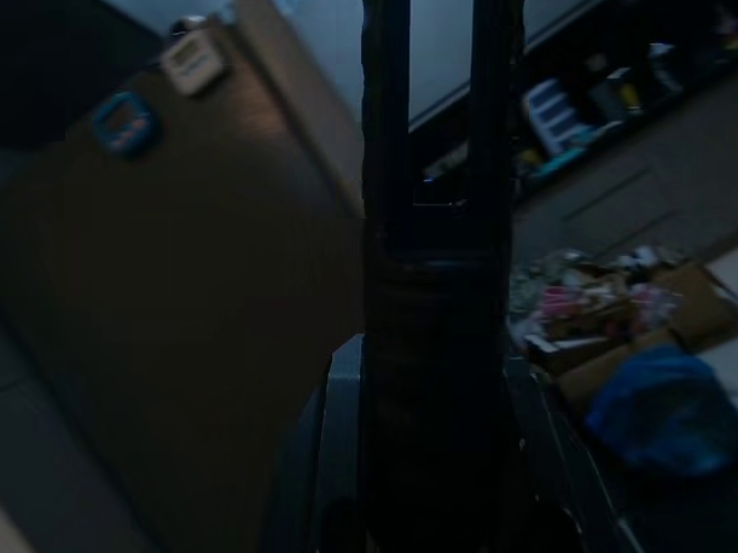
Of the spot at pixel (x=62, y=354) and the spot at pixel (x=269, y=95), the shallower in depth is the spot at pixel (x=269, y=95).
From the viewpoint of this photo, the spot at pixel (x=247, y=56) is 0.62 meters away.
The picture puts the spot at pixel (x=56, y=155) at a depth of 0.78 meters.
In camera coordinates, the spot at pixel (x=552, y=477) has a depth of 0.06 meters.
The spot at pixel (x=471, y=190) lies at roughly 0.06 meters from the camera.
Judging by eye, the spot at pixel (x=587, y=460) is 0.07 meters from the camera.
